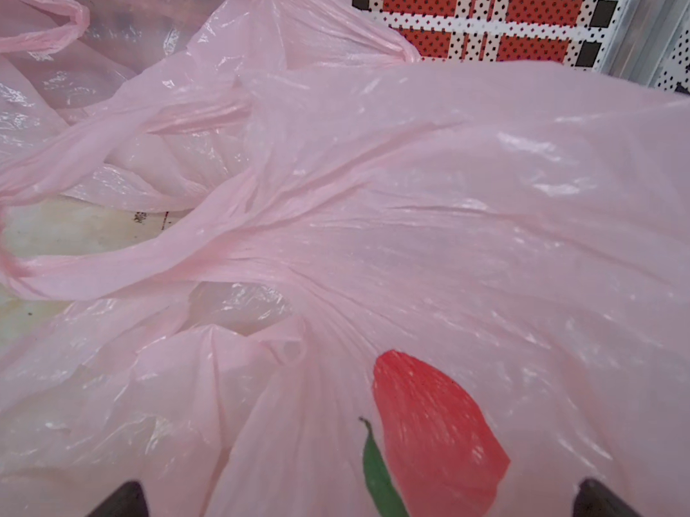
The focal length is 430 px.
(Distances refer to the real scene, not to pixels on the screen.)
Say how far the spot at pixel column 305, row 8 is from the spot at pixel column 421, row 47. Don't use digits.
two hundred thirty-eight millimetres
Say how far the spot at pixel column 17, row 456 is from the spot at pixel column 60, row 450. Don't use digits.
seventeen millimetres
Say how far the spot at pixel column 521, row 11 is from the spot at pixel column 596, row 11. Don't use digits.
seventy-two millimetres
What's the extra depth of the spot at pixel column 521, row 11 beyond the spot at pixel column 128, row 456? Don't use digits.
two hundred thirty-one millimetres
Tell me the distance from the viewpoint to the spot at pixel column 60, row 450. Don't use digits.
one hundred eighty millimetres
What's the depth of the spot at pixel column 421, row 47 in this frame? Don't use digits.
four hundred thirty-three millimetres
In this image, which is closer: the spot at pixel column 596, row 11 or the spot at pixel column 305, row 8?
the spot at pixel column 305, row 8
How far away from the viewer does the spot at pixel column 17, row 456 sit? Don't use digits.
one hundred seventy-eight millimetres
